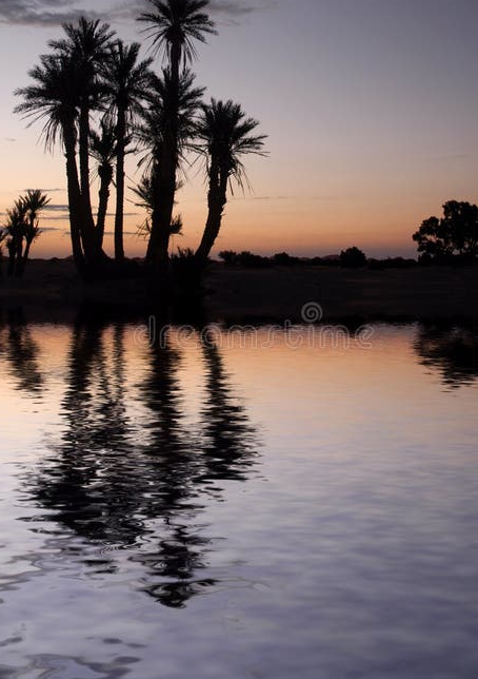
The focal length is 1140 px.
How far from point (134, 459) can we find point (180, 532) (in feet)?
11.1

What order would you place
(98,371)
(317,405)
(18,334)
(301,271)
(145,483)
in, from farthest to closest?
1. (301,271)
2. (18,334)
3. (98,371)
4. (317,405)
5. (145,483)

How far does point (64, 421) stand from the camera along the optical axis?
14.6m

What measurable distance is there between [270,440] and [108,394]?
4.88m

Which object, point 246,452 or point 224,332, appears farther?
point 224,332

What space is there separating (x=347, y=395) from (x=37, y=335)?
15.3m

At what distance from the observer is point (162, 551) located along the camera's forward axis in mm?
7870

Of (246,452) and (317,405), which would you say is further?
(317,405)

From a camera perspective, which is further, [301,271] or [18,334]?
[301,271]

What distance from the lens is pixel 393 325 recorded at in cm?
3563

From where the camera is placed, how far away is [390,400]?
16.7 metres

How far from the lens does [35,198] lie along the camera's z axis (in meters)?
67.6

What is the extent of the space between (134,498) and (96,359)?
45.5 ft

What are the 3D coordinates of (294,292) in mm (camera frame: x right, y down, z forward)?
(2932, -2484, 60180)

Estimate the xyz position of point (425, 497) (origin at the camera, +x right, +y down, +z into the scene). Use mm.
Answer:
(1621, 1365, 9842)

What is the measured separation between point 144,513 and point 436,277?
195 feet

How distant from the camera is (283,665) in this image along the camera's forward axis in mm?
5647

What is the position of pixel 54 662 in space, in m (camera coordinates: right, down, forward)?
(-0.92, 1.61, 5.71)

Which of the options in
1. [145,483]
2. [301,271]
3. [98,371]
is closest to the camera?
[145,483]

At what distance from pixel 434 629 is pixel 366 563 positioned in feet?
4.68

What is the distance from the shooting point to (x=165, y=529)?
338 inches

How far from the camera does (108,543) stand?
320 inches

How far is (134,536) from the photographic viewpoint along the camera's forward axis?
27.5 feet
